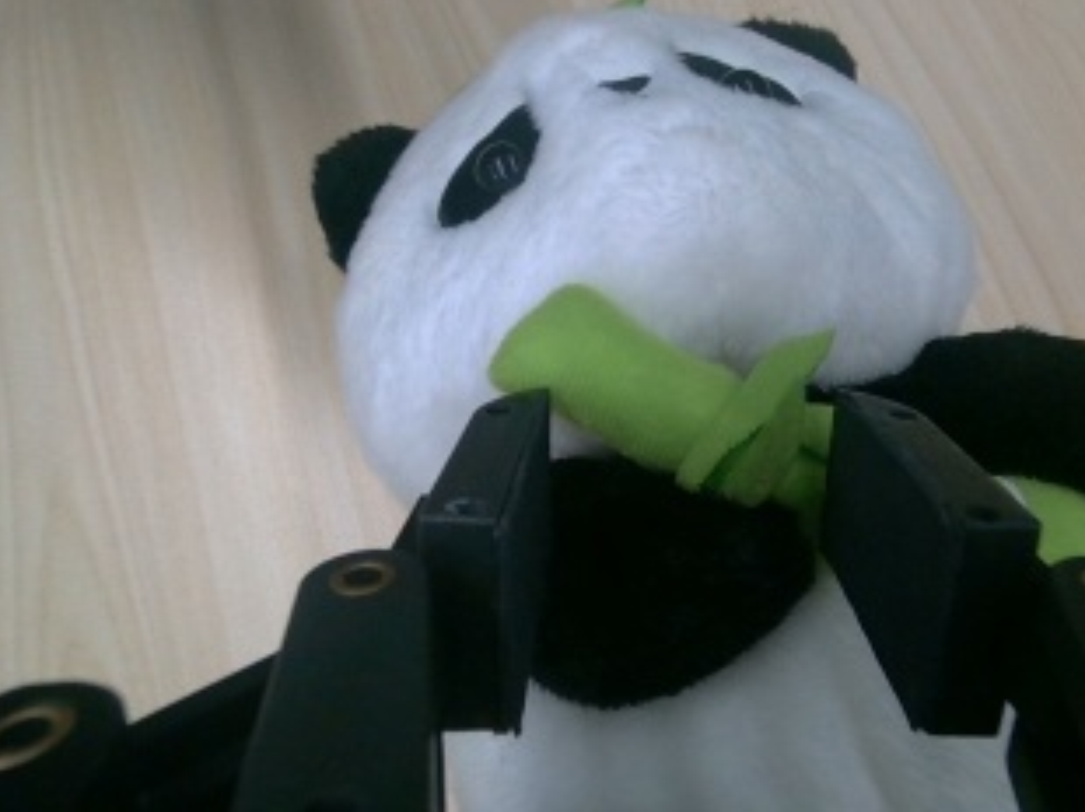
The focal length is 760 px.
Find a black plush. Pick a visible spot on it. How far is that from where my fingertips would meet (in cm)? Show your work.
Where the fingertips would meet: pixel (675, 436), depth ~ 11.2 cm
Black plush: pixel (680, 568), depth ~ 9.6 cm
Ahead = object depth - fingertip depth = 9.6 - 11.2 = -1.6 cm
Right of the fingertips ~ -0.1 cm
Down from the fingertips ~ 1.6 cm
Total distance = sqrt(ahead**2 + right**2 + down**2) = sqrt((-1.6)**2 + (-0.1)**2 + 1.6**2) = 2.3 cm
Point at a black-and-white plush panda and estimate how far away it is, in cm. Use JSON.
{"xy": [670, 166], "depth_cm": 9.7}
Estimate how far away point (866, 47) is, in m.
0.27
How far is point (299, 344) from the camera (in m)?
0.23
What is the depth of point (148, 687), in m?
0.20
